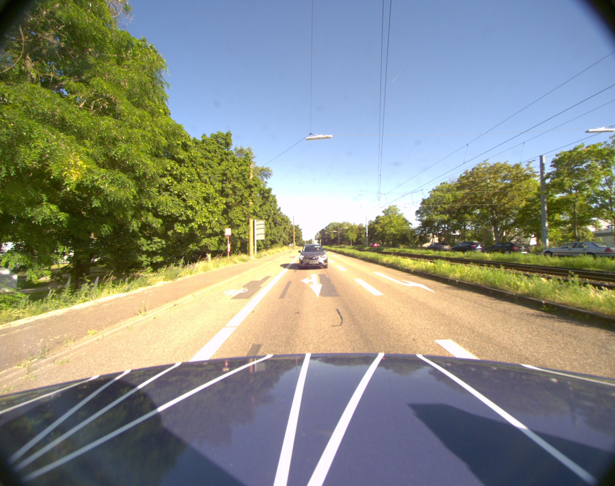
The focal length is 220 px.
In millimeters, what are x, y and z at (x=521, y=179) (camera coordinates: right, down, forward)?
(26286, -8145, 26697)

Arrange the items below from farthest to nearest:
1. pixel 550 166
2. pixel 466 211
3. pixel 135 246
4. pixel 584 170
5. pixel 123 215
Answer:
1. pixel 466 211
2. pixel 550 166
3. pixel 584 170
4. pixel 135 246
5. pixel 123 215

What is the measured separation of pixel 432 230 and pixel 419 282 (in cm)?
4605

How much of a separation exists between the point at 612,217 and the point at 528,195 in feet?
30.8

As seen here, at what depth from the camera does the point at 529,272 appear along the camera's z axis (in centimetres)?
1022

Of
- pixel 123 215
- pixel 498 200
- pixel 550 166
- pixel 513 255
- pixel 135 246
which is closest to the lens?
pixel 123 215

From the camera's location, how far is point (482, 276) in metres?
6.75

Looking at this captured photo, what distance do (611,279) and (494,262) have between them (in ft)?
20.7

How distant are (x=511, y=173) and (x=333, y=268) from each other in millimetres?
28056

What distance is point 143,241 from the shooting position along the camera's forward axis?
9.98m

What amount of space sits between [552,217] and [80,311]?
44.3m

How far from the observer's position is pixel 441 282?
26.7 ft

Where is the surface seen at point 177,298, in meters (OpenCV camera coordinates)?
(-4.24, 1.73, 7.00)

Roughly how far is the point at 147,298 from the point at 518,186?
1715 inches

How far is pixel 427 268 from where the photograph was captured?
9.34 meters

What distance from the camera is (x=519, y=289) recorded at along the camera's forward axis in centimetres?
542

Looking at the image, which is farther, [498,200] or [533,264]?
[498,200]

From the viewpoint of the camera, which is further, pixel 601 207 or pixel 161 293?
pixel 601 207

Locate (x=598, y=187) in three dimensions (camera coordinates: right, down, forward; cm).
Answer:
(2726, -548, 2034)

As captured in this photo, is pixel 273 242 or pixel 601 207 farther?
pixel 273 242

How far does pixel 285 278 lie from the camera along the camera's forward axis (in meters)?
11.0

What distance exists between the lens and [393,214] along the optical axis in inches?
2645

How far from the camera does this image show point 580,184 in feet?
66.6
